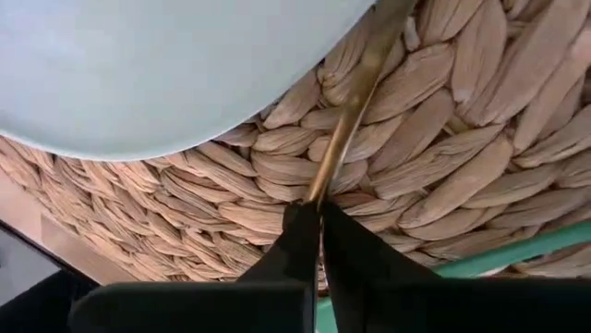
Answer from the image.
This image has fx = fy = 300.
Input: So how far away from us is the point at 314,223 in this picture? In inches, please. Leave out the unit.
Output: 3.5
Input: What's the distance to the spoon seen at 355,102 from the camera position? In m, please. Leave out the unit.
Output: 0.083
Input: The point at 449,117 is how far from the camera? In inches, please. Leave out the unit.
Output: 3.1
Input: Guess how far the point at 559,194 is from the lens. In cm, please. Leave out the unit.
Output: 8.0
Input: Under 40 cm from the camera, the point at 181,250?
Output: Yes.
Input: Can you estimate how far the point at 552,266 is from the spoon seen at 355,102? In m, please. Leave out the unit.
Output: 0.077
